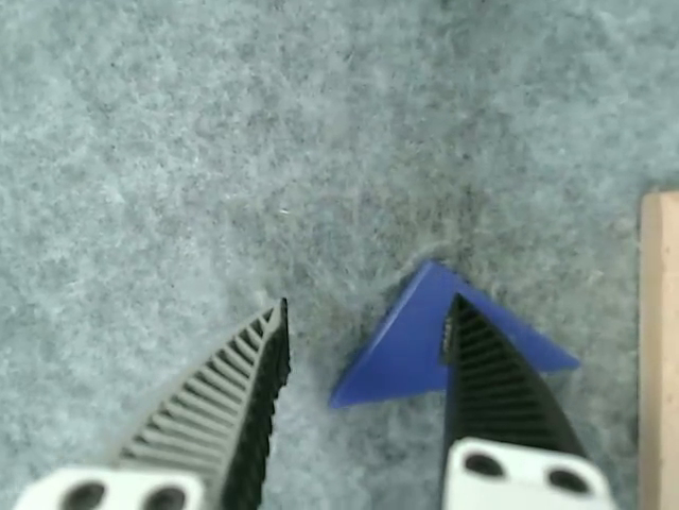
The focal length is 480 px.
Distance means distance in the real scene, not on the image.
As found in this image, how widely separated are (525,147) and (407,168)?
0.110 ft

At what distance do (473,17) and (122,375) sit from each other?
0.14 metres

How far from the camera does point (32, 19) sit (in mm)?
132

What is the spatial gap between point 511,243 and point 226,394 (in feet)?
0.29

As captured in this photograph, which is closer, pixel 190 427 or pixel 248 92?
pixel 190 427

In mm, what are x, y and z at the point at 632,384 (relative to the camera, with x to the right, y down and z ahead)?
(84, 37, 137)

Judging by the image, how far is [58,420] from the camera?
0.13m

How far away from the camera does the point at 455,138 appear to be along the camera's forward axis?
13.5 centimetres

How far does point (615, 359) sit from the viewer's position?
0.448 feet

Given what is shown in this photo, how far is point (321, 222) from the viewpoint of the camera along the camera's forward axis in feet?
0.44

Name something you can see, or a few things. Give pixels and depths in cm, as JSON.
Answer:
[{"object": "tray", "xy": [659, 350], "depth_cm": 13.0}, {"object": "blue triangle", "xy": [395, 352], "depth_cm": 12.7}]

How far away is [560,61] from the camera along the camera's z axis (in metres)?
0.14

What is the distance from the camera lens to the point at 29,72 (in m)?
0.13

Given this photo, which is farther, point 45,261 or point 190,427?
point 45,261

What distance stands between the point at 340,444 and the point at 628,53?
0.14 metres

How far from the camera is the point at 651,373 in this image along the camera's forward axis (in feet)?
0.43

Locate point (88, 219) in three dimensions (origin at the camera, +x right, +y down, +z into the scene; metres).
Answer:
(-0.069, -0.009, 0.133)
